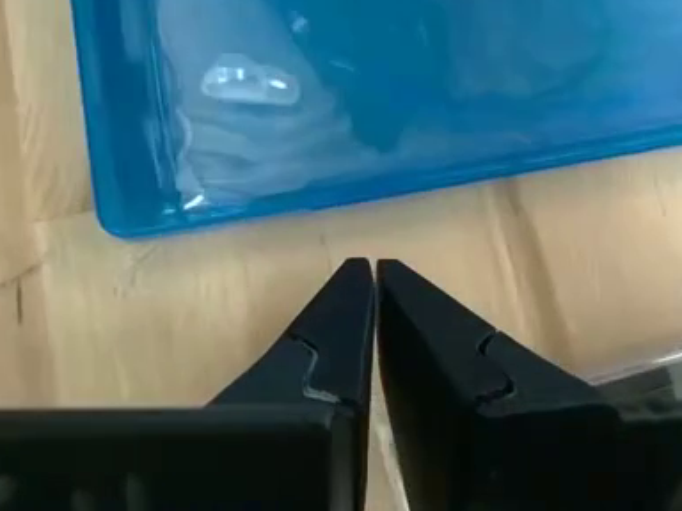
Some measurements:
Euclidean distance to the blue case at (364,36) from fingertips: 53 millimetres
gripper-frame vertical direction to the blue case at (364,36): up
